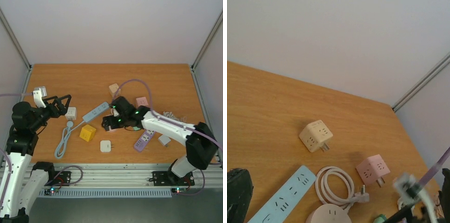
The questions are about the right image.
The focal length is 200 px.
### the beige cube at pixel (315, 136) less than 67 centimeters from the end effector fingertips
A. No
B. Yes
B

